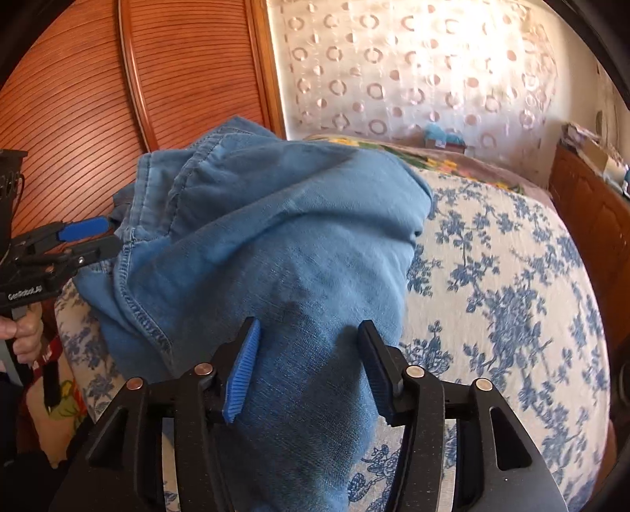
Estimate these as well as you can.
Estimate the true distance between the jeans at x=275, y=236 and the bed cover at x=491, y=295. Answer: 18.0 centimetres
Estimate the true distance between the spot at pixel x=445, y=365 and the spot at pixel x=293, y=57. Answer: 233.3 centimetres
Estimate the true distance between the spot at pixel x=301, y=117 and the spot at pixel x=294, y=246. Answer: 226.3 centimetres
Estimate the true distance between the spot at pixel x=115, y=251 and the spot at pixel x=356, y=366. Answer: 19.0 centimetres
